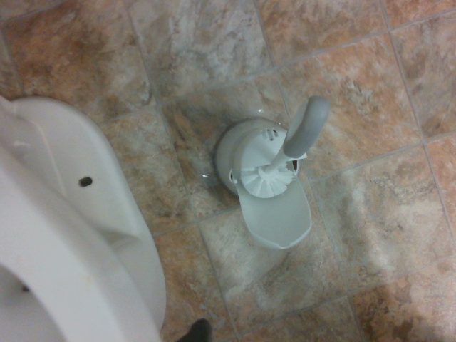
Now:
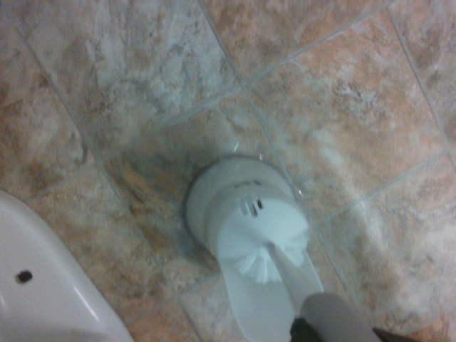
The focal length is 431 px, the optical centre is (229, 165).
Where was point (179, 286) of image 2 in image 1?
[200, 213]
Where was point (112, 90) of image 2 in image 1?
[180, 56]
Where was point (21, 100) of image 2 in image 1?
[114, 51]
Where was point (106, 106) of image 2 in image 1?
[173, 67]
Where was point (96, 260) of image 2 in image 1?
[142, 179]
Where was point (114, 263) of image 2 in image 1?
[155, 185]
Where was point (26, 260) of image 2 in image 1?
[91, 169]
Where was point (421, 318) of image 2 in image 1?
[388, 274]
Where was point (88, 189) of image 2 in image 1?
[148, 124]
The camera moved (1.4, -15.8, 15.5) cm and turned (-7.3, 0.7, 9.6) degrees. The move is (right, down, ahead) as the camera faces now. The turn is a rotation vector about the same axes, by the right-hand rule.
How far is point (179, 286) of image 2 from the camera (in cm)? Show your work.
Same point in image 1: (200, 213)
Lens distortion: small
Without the rotation = (200, 213) rotated by (7.3, -0.7, -9.6) degrees = (199, 163)
Shift in y = 163 - 286 = -123 px
Pixels from centre = 163 - 165 = -2 px
Depth = (focal length * move down - pixels from centre * move ahead) / shift = (431 * (-15.8) - (-2) * 15.5) / (-123) = (-6809.8 - (-31)) / (-123) = -6778.8 / (-123) = 55.1 cm
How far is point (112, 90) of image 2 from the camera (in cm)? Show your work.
Same point in image 1: (180, 56)
Lens distortion: small
Without the rotation = (180, 56) rotated by (7.3, -0.7, -9.6) degrees = (150, 6)
Shift in y = 6 - 90 = -84 px
Pixels from centre = 6 - 165 = -159 px
Depth = (focal length * move down - pixels from centre * move ahead) / shift = (431 * (-15.8) - (-159) * 15.5) / (-84) = (-6809.8 - (-2464.5)) / (-84) = -4345.3 / (-84) = 51.7 cm
